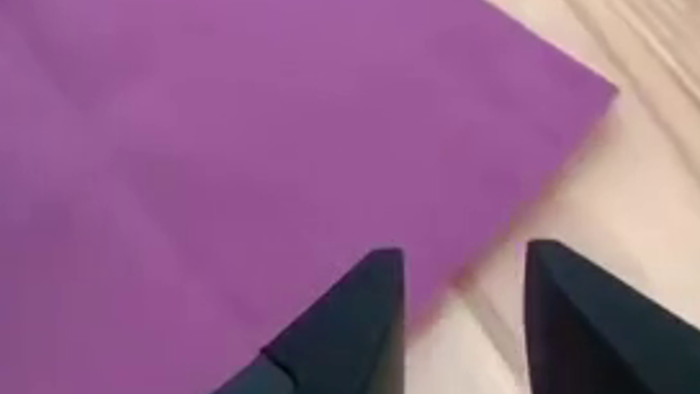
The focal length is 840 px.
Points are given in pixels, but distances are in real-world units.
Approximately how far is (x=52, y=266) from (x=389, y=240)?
0.334 ft

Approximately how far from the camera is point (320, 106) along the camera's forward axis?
25.8 centimetres

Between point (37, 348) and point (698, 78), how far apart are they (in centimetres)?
20.5

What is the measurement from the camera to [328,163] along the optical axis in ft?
0.82

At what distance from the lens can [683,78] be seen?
234mm

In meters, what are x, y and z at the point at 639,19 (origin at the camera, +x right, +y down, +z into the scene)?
(0.087, -0.053, 0.244)

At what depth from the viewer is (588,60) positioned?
24.3cm

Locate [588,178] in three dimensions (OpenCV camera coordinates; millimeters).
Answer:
(67, -5, 230)

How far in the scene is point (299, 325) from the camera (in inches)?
3.14

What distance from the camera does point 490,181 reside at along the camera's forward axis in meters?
0.24

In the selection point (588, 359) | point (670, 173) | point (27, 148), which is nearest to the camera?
point (588, 359)

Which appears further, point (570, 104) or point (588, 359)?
point (570, 104)

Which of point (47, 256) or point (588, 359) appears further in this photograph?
point (47, 256)

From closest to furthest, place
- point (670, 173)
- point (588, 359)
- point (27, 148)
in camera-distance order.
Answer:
point (588, 359) → point (670, 173) → point (27, 148)

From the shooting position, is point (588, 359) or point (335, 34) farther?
point (335, 34)

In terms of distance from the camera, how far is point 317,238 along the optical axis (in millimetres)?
242

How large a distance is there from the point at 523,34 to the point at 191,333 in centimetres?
13.2

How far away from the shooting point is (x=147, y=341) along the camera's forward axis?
0.794 feet

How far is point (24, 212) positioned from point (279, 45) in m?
0.10

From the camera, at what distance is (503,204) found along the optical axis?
0.766ft

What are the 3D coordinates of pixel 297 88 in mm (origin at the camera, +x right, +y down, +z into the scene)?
(-16, -34, 262)

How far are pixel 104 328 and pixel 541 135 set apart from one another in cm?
13.7

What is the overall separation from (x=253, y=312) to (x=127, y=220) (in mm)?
51
